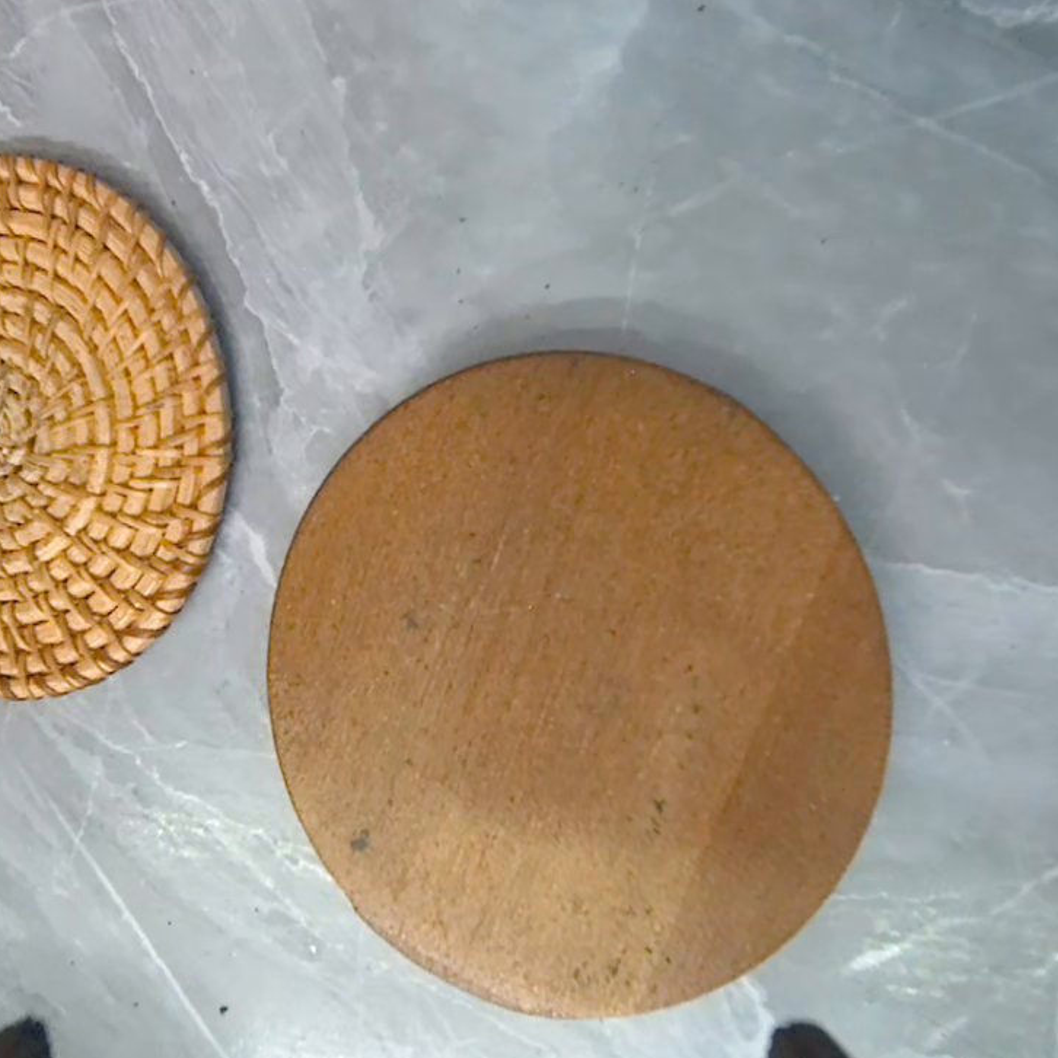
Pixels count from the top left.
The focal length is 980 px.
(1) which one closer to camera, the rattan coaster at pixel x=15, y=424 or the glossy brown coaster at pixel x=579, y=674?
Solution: The glossy brown coaster sits closer.
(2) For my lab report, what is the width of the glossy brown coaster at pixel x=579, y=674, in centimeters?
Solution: About 10.9 centimeters.
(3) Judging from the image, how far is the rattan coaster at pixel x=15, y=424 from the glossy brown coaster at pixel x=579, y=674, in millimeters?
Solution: Looks like 126 millimeters.
